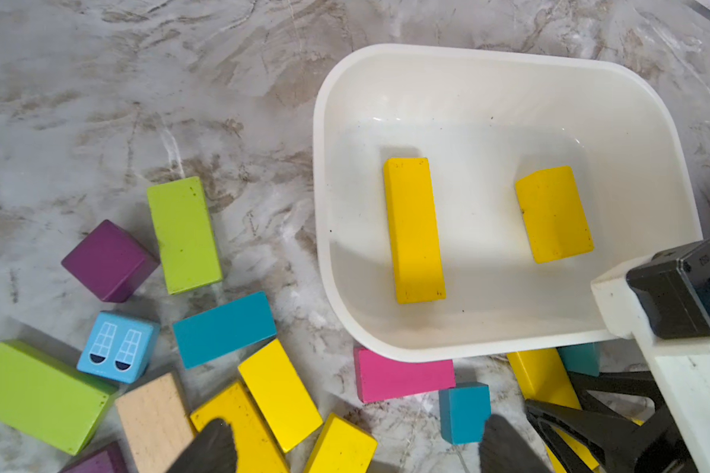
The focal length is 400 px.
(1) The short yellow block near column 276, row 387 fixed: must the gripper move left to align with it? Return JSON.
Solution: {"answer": true}
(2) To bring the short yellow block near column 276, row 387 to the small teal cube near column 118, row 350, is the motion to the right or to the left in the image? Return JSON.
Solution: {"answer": "left"}
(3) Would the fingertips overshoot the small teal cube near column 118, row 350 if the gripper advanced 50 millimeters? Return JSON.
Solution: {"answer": false}
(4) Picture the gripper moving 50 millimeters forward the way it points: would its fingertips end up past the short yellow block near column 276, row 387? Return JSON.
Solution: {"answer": false}
